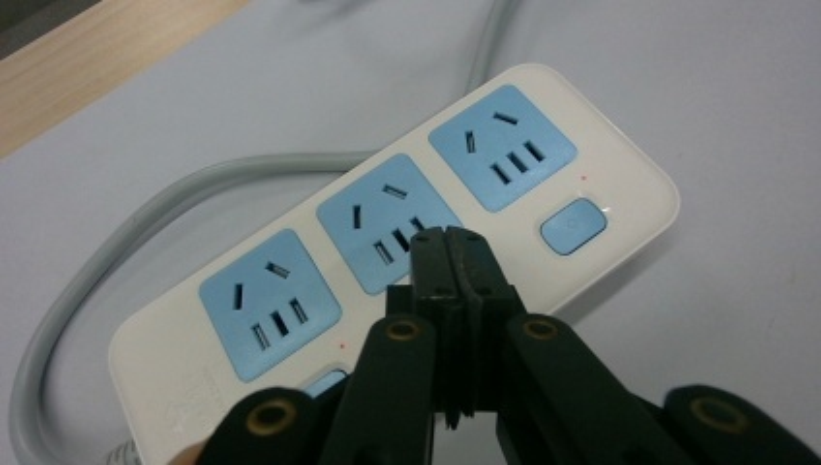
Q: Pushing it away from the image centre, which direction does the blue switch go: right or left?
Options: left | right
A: right
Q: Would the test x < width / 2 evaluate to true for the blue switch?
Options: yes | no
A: no
